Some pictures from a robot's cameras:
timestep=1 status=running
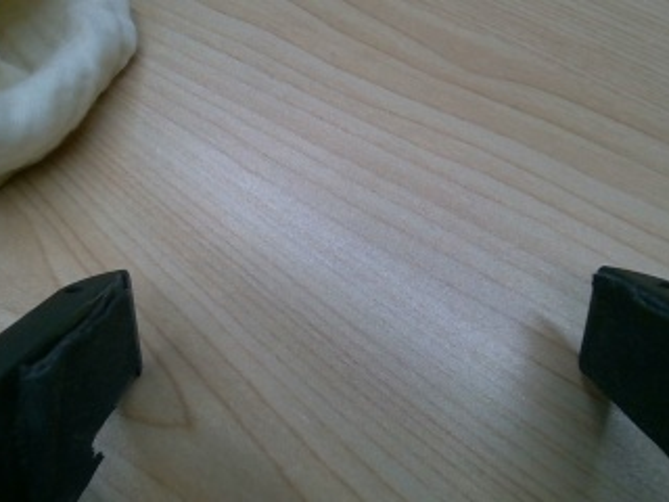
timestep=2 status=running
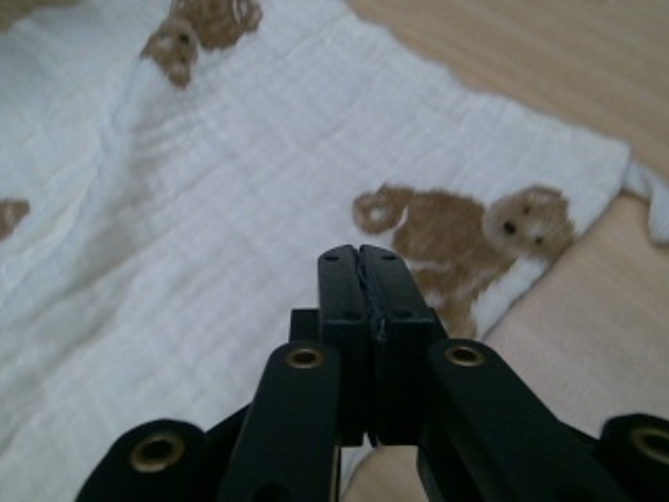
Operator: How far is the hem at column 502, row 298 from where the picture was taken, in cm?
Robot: Approximately 14.7 centimeters.
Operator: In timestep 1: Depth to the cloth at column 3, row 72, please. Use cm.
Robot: Approximately 10.7 centimeters.
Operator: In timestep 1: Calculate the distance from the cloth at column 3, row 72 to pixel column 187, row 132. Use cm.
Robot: Approximately 4.5 centimeters.
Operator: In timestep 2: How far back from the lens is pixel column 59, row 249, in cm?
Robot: Approximately 16.6 centimeters.
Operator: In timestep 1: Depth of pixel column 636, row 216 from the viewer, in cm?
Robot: Approximately 11.5 centimeters.
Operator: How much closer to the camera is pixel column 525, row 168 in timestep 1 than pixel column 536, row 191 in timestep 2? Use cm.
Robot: 4.7 centimeters.
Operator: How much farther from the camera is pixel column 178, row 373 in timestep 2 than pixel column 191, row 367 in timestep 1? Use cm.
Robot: 4.6 centimeters.
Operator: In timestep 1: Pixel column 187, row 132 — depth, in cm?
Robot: Approximately 12.3 centimeters.
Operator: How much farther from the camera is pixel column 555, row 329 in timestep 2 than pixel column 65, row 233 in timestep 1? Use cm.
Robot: 3.4 centimeters.
